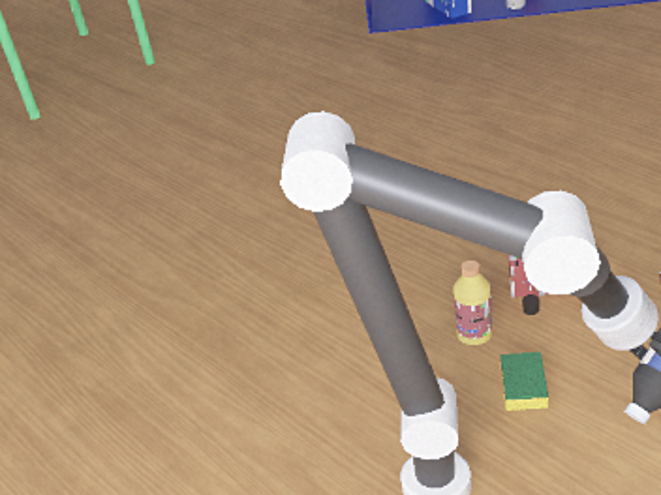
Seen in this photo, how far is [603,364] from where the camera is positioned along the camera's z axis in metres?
1.543

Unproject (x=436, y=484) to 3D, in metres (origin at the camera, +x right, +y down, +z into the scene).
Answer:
(0.153, 0.342, 1.338)

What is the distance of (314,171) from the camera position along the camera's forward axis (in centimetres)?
102.2

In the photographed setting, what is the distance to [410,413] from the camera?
1259 millimetres

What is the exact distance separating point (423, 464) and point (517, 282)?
492mm

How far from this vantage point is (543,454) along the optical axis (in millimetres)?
1408

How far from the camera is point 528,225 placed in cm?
99.9

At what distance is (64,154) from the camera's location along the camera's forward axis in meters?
2.404

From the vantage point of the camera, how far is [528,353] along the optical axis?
60.93 inches

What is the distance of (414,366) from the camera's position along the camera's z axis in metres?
1.207

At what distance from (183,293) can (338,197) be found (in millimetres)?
891

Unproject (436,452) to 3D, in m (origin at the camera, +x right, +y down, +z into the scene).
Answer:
(0.146, 0.282, 1.278)

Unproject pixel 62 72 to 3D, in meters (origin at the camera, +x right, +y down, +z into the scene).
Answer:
(-0.782, -0.512, 2.819)

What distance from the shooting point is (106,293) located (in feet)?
6.244
